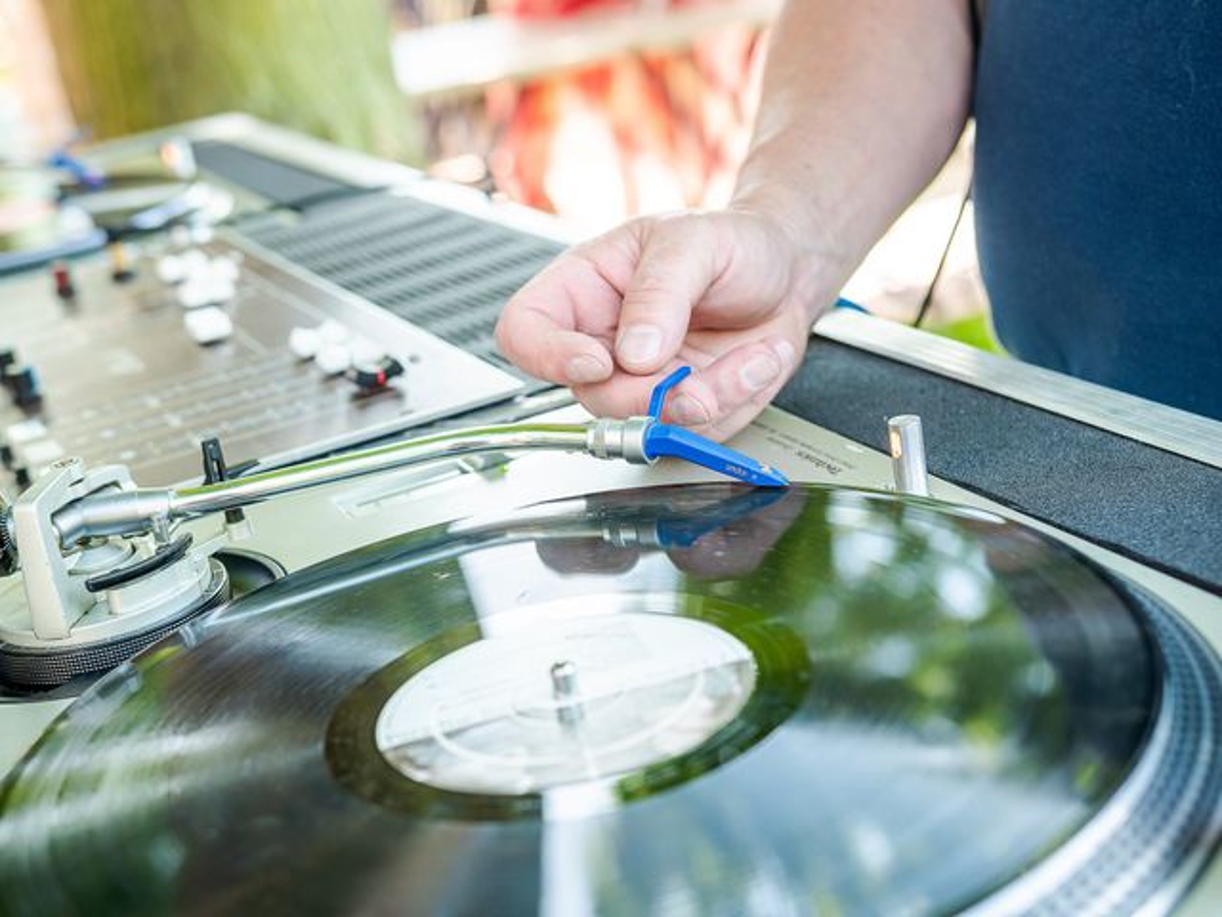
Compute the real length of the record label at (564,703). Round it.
Best guess, 4 inches.
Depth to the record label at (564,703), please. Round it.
The depth is 23 inches.
